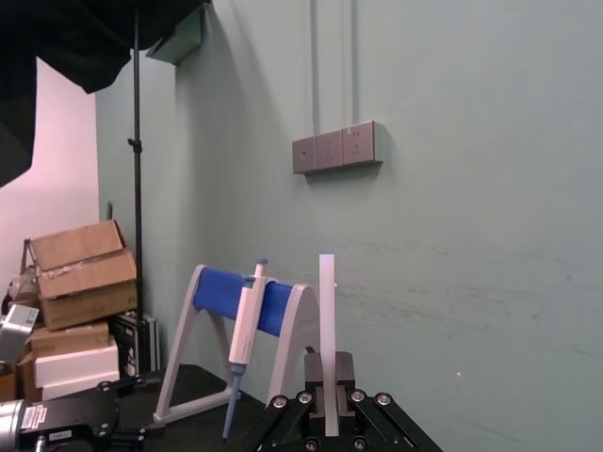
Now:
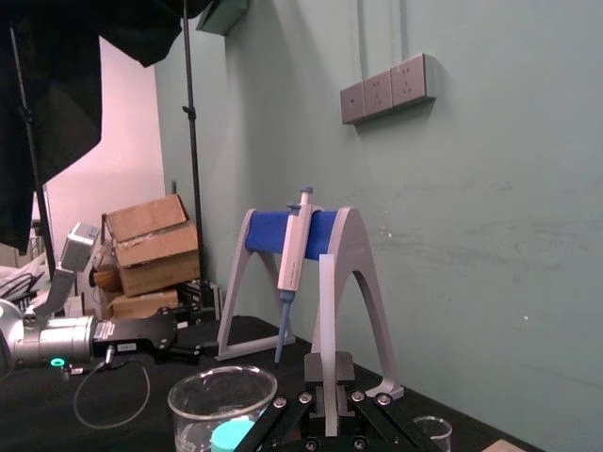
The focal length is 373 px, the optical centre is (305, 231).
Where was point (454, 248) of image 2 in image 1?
[396, 303]
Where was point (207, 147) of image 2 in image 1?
[150, 173]
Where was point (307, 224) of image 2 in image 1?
[261, 297]
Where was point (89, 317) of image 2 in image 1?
[18, 400]
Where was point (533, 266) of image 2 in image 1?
[466, 327]
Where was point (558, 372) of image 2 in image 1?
[485, 426]
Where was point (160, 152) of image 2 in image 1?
[96, 170]
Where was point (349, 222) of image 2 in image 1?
[303, 301]
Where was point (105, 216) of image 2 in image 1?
[28, 241]
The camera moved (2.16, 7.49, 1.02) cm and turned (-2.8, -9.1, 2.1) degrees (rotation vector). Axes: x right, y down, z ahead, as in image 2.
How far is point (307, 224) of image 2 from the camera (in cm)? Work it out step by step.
Same point in image 1: (261, 297)
Lens distortion: small
With the camera's turn undone = (261, 297) rotated by (2.8, 9.1, -2.1) degrees = (323, 278)
Disparity in y = 278 − 224 = 54 px
Pixels from centre = 278 − 231 = 47 px
Depth = (focal length × move down − pixels from centre × move ahead) ÷ disparity = (373 × 7.49 − 47 × 1.02) ÷ 54 = (2793.77 − 47.94) ÷ 54 = 2745.83 ÷ 54 = 50.8 cm
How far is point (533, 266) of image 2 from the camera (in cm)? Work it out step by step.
Same point in image 1: (466, 327)
Lens distortion: small
With the camera's turn undone = (466, 327) rotated by (2.8, 9.1, -2.1) degrees = (543, 308)
Disparity in y = 308 − 266 = 42 px
Pixels from centre = 308 − 231 = 77 px
Depth = (focal length × move down − pixels from centre × move ahead) ÷ disparity = (373 × 7.49 − 77 × 1.02) ÷ 42 = (2793.77 − 78.54) ÷ 42 = 2715.23 ÷ 42 = 64.6 cm
